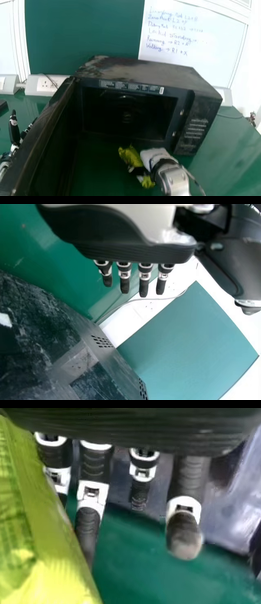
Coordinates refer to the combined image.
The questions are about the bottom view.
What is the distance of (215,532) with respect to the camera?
0.20 m

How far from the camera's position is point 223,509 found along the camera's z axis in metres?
0.19

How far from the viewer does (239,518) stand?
0.19 m

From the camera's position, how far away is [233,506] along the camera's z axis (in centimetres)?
19.0
